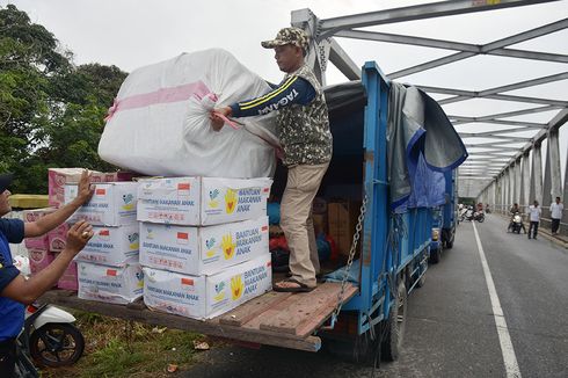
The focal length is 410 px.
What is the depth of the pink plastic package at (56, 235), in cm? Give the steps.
Edges: (65, 222), (57, 252)
Physical size ≈ 24.3 cm
Size in the image = √((65 − 57)² + (252 − 222)²) = 31 px
Depth = focal length × physical size ÷ size in the image = 410 × 24.3 ÷ 31 = 321.4 cm
